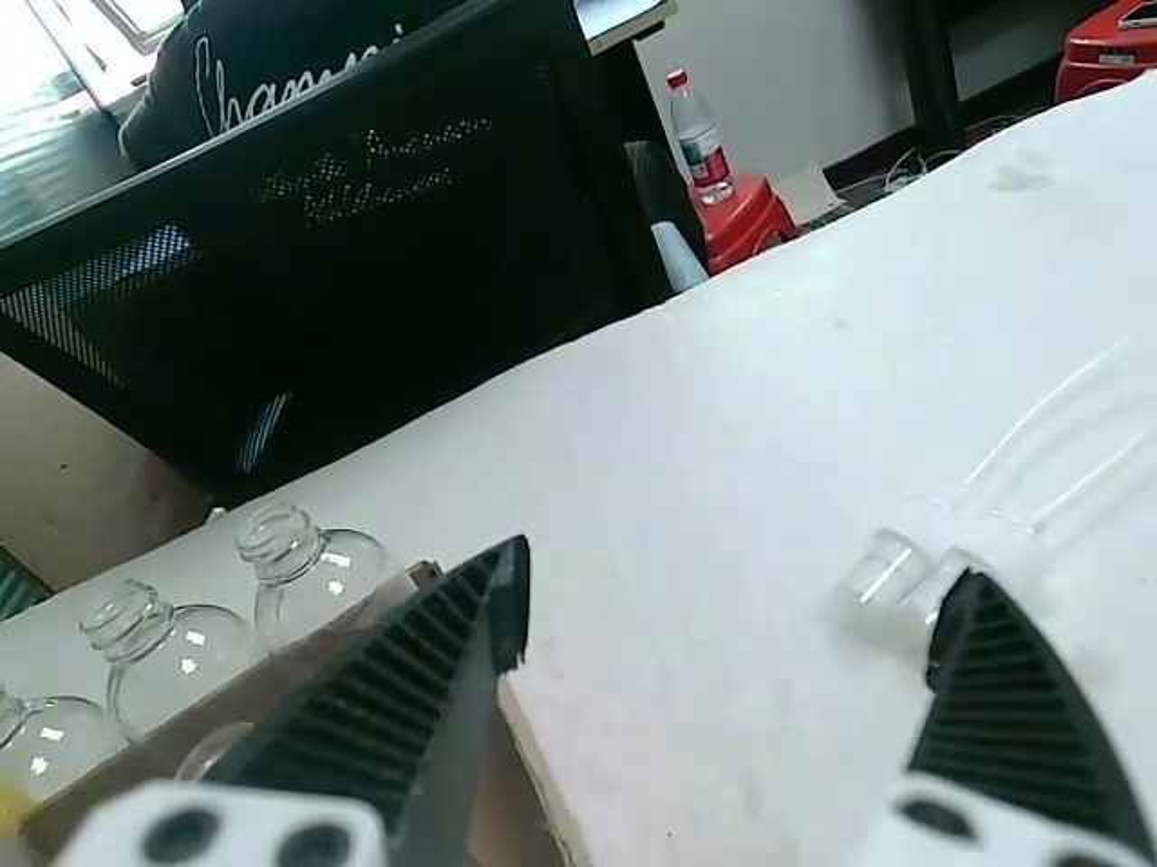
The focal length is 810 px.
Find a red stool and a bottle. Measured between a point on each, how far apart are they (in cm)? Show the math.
Red stool: at (752, 221), depth ≈ 155.1 cm
Bottle: at (170, 654), depth ≈ 21.9 cm
Gap across the image ≈ 62.4 cm
Depth gap = 155.1 - 21.9 = 133.2 cm
Distance = √(gap across the image² + depth gap²) = √(62.4² + 133.2²) = 147.1 cm
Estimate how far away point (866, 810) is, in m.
0.223
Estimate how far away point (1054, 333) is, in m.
0.338
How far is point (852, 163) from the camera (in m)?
2.285
